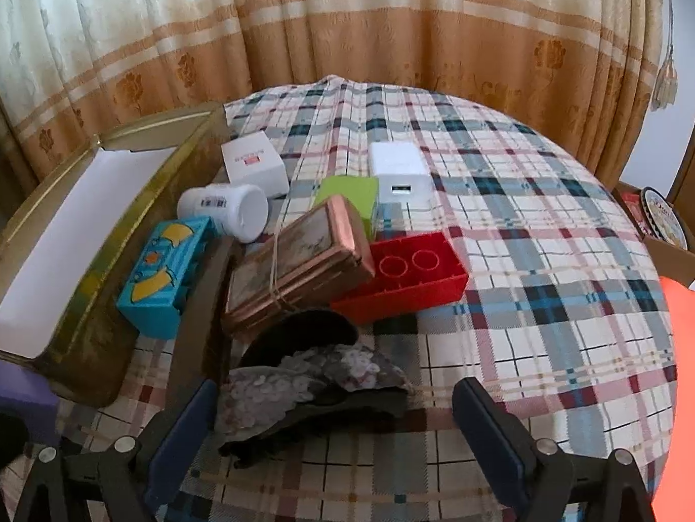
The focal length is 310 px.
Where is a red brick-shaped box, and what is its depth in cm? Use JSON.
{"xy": [407, 272], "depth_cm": 13.4}
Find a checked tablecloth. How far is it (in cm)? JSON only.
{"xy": [533, 257], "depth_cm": 15.4}
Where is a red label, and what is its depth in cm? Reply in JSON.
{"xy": [252, 158], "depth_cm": 20.9}
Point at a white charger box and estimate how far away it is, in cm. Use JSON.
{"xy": [399, 173], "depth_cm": 18.4}
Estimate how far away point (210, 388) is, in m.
0.098
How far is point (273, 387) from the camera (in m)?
0.099
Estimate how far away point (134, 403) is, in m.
0.127
